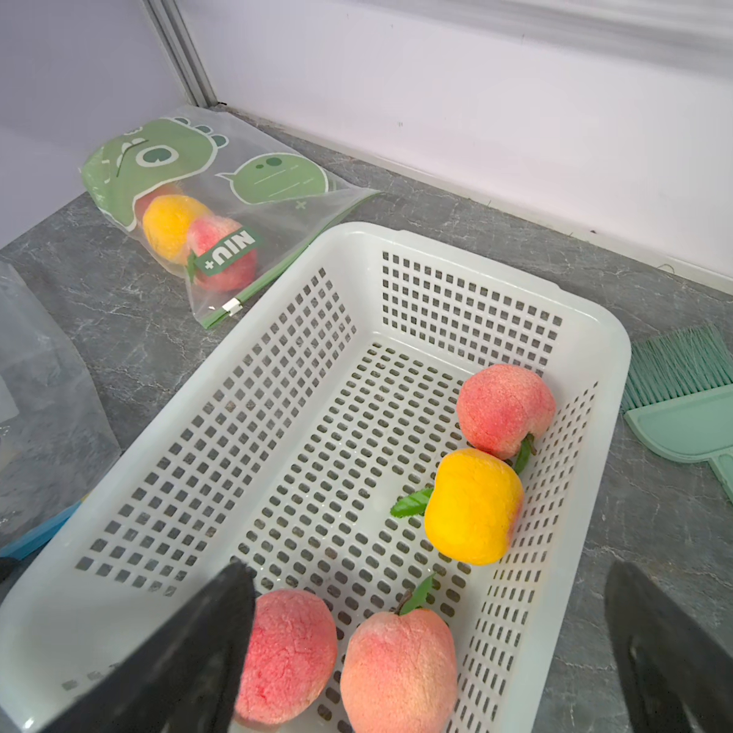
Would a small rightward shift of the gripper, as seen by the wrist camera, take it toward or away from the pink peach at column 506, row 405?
Toward
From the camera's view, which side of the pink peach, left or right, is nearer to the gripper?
Left
